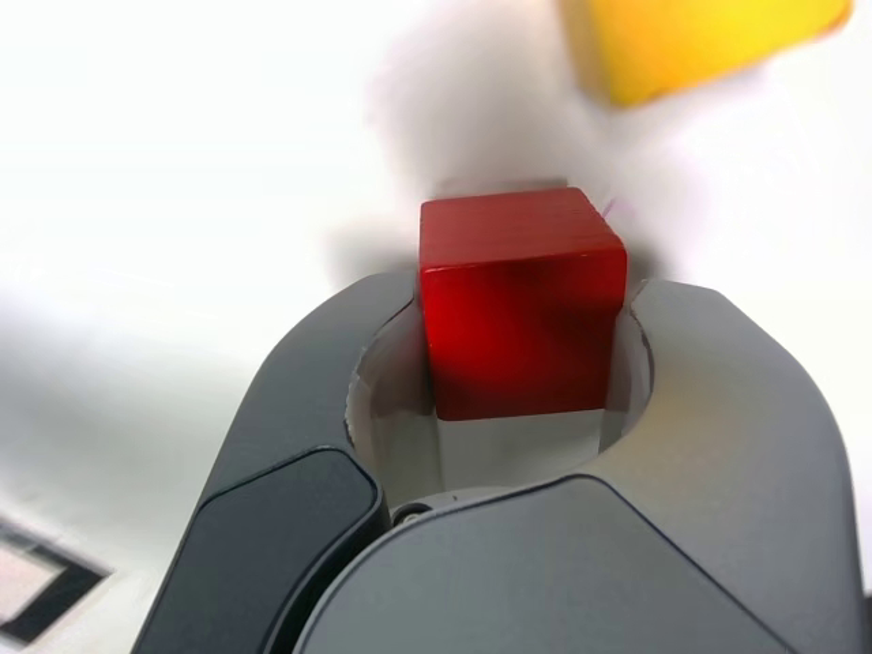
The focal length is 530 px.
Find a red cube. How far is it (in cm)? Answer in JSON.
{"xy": [522, 269], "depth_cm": 9.9}
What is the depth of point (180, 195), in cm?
15.4
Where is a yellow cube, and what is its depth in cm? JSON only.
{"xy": [641, 51], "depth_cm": 9.3}
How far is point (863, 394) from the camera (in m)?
0.17
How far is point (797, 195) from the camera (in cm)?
14.2
